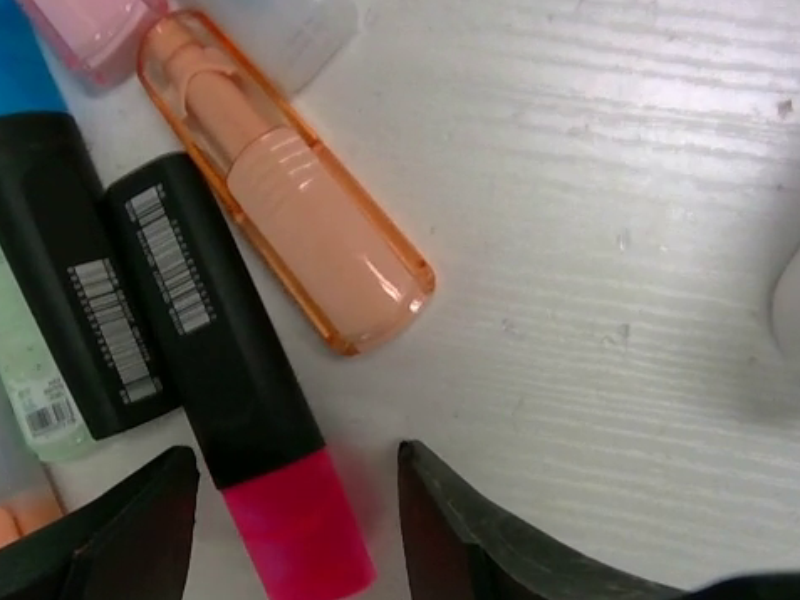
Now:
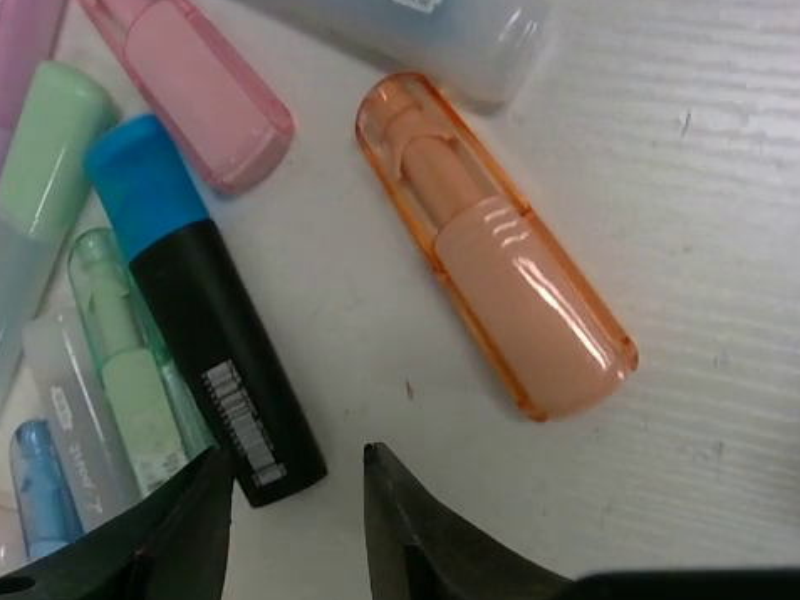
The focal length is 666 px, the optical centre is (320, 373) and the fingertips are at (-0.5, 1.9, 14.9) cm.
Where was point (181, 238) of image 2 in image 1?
[29, 125]
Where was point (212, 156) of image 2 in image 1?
[74, 35]
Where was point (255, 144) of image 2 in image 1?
[124, 21]
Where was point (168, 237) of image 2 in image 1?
[10, 118]
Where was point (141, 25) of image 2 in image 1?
out of view
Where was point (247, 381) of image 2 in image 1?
[122, 285]
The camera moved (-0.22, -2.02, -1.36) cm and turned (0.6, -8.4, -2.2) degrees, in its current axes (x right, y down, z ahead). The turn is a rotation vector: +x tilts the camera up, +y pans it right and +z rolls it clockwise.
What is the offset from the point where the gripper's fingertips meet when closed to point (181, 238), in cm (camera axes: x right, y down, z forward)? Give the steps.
Same point in image 1: (29, 125)
Lens distortion: small
With the camera's turn undone = (29, 125) rotated by (-0.6, 8.4, 2.2) degrees = (149, 136)
Shift in y = 136 - 238 = -102 px
Pixels from centre = 136 - 373 = -237 px
Depth = (focal length * move down - pixels from centre * move ahead) / shift = (666 * (-2.02) - (-237) * (-1.36)) / (-102) = (-1345.32 - 322.32) / (-102) = -1667.64 / (-102) = 16.3 cm
Right of the camera = (x - centre x) * depth / focal length = (181 - 320) * 16.3 / 666 = -3.4 cm
Down from the camera = (y - centre y) * depth / focal length = (238 - 373) * 16.3 / 666 = -3.3 cm
Offset = (right, down, depth) - fingertips = (-3.4, -3.3, 16.3) - (-0.5, 1.9, 14.9) = (-2.9, -5.2, 1.4) cm
Between the fingers? no
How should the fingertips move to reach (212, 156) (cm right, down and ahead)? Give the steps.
Same point in image 1: (74, 35)
Lens distortion: small
With the camera's turn undone = (74, 35) rotated by (-0.6, 8.4, 2.2) degrees = (193, 50)
Shift in y = 50 - 156 = -106 px
Pixels from centre = 50 - 373 = -323 px
Depth = (focal length * move down - pixels from centre * move ahead) / shift = (666 * (-2.02) - (-323) * (-1.36)) / (-106) = (-1345.32 - 439.28) / (-106) = -1784.6 / (-106) = 16.8 cm
Right of the camera = (x - centre x) * depth / focal length = (212 - 320) * 16.8 / 666 = -2.7 cm
Down from the camera = (y - centre y) * depth / focal length = (156 - 373) * 16.8 / 666 = -5.5 cm
Offset = (right, down, depth) - fingertips = (-2.7, -5.5, 16.8) - (-0.5, 1.9, 14.9) = (-2.2, -7.4, 1.9) cm
Between the fingers? no
